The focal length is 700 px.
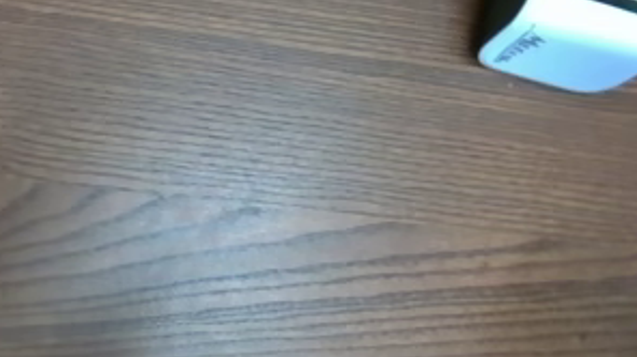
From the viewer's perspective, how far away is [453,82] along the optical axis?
432mm

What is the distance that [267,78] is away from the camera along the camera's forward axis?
395mm

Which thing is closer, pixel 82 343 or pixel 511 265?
pixel 82 343

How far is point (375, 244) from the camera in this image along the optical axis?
0.402m

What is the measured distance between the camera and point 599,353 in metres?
0.440

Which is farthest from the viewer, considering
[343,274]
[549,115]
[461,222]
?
[549,115]

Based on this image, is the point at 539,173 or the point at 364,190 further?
the point at 539,173

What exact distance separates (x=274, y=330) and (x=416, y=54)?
179mm

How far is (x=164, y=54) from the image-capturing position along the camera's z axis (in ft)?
1.238

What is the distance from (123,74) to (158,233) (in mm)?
87

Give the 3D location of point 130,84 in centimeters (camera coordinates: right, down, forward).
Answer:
(-10.1, -5.0, 36.9)

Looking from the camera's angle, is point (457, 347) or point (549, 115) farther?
point (549, 115)

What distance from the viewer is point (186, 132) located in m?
0.375

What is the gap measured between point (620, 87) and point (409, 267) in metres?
0.181

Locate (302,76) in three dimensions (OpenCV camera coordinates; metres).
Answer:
(-0.011, -0.056, 0.402)

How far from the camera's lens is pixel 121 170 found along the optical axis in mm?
361

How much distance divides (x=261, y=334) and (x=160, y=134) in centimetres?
12.1

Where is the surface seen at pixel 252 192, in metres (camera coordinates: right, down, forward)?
(-0.037, 0.008, 0.383)

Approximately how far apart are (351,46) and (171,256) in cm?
15.8

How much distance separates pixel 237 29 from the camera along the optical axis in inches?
15.49

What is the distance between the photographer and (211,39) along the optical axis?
387 mm

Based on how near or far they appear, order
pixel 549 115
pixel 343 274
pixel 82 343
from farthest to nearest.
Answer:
pixel 549 115 → pixel 343 274 → pixel 82 343

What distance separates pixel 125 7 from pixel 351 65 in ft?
0.425
